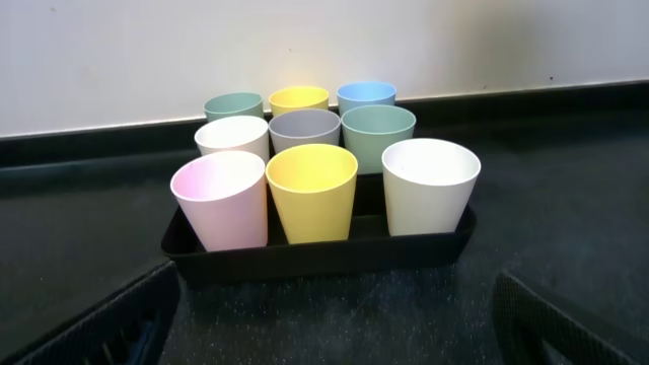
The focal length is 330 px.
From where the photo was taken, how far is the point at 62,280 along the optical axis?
31.4cm

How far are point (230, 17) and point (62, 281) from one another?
0.38 m

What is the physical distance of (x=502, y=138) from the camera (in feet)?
1.75

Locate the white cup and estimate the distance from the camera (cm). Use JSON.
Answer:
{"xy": [431, 188], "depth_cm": 26.5}

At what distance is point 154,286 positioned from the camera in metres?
0.09

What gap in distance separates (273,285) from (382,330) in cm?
10.2

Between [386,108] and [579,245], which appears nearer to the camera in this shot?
[579,245]

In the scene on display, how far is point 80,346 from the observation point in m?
0.06

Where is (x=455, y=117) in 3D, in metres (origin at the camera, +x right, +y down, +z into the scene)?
(0.225, -0.109, 0.537)

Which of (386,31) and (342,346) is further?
(386,31)

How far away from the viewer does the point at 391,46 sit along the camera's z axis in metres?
0.48

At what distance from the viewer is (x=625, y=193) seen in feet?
1.26

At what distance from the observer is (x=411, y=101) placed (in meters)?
0.52

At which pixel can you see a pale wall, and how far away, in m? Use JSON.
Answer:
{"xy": [325, 41], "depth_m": 0.475}

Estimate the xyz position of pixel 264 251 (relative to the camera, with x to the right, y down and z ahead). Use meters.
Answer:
(-0.046, 0.058, 0.279)

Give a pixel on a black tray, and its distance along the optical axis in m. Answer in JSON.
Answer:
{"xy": [315, 258], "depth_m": 0.288}

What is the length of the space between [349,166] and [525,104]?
41.1cm

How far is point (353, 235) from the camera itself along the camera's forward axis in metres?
0.34

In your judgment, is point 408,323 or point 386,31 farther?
point 386,31

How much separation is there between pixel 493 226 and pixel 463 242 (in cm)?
7.8
